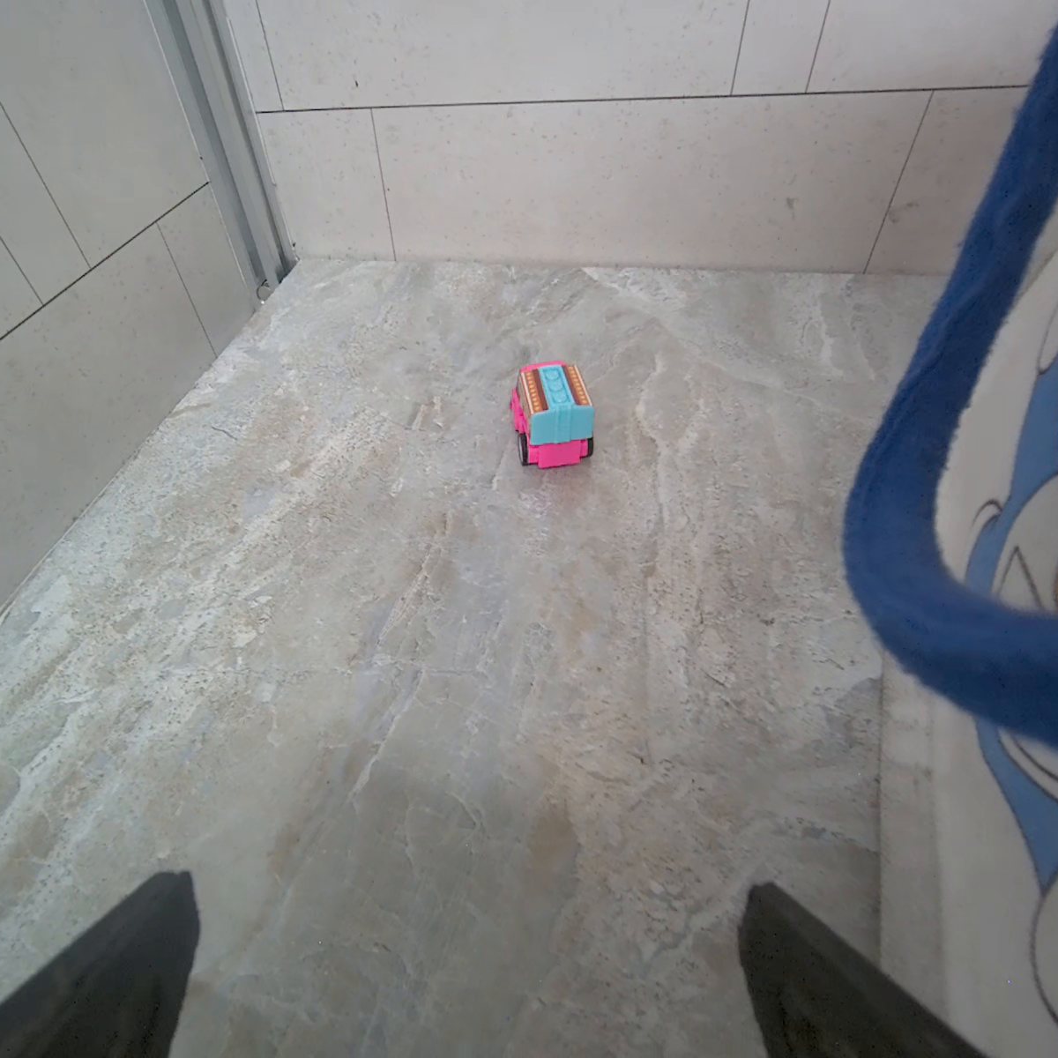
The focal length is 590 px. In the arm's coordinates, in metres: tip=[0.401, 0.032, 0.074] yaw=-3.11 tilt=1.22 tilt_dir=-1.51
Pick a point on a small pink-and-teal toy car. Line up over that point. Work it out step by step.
Small pink-and-teal toy car: at (553, 416)
Where the gripper would land: (510, 961)
Gap right in the picture ~ 0.024 m
Gap up in the picture ~ 0.158 m
Picture right, in the arm's axes = (cos(yaw), sin(yaw)) = (cos(-3.11), sin(-3.11)) = (-1.000, -0.032)
Picture up, in the arm's axes = (-sin(yaw), cos(yaw)) = (0.032, -1.000)
Move = gap right * picture right + gap up * picture up = 0.024 * (-1.000, -0.032) + 0.158 * (0.032, -1.000) = (-0.019, -0.159) m
Goal = tip + move = (0.401, 0.032) + (-0.019, -0.159) = (0.382, -0.127) m
Distance to move = sqrt((-0.019)**2 + (-0.159)**2) = 0.160 m
Lined up to begin with (within 0.02 m)? 0.160 >= 0.02, so no
